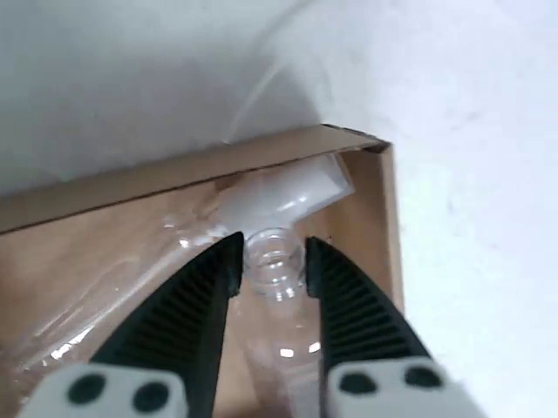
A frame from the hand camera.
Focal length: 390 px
Measure the straight-line distance from the spot at pixel (353, 252) to the brown cardboard box at (175, 170).

about 8.8 cm

please estimate depth for the brown cardboard box at (175, 170)

about 15.8 cm

Which is farther from the spot the photo was taken from, the spot at pixel (98, 253) or the spot at pixel (141, 54)?

the spot at pixel (98, 253)

